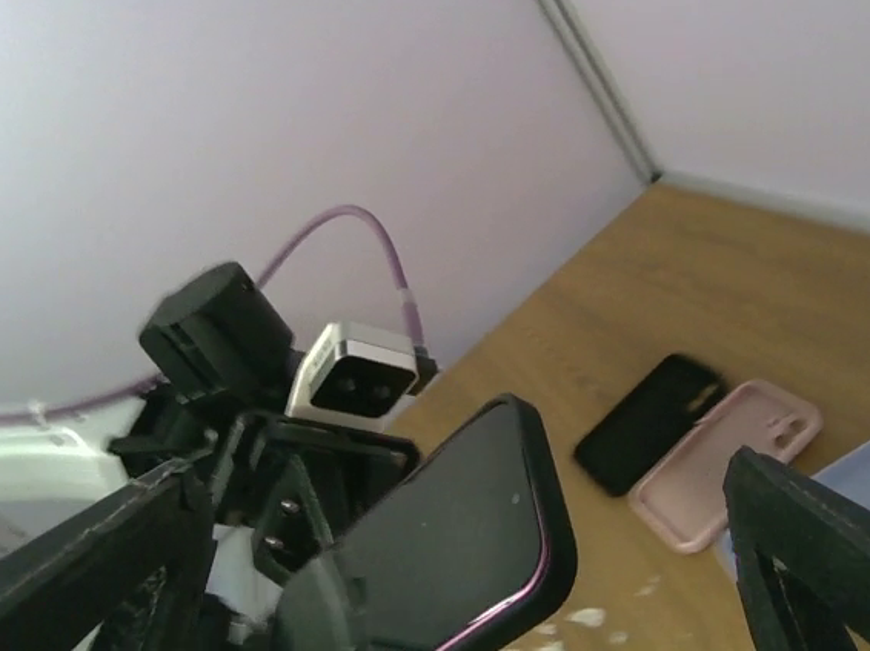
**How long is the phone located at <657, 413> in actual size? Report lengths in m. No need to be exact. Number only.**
0.15

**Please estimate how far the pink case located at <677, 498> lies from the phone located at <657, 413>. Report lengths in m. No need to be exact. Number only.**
0.09

